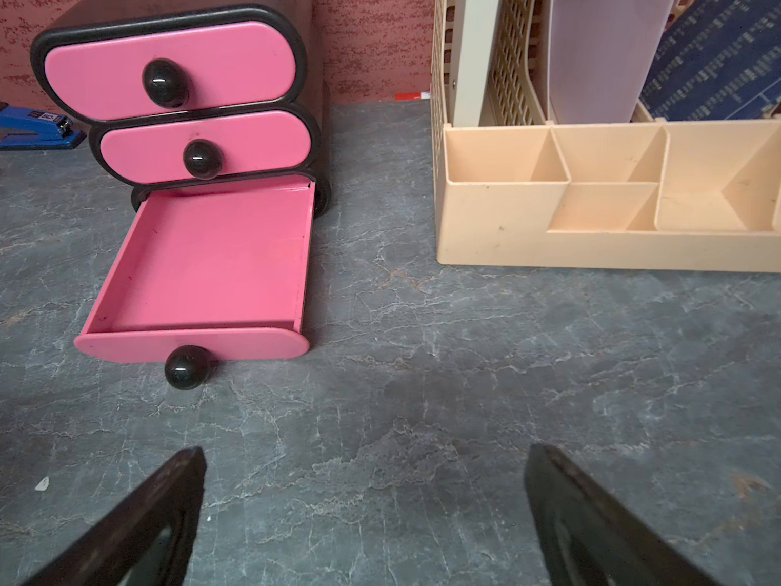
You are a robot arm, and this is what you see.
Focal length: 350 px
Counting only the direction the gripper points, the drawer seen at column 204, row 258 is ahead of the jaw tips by 24 cm.
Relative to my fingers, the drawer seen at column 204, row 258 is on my left.
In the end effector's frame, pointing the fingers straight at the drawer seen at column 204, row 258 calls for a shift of 15 cm left and 5 cm down.
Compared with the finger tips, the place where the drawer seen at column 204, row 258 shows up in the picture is higher.
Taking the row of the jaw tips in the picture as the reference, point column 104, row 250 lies above it.
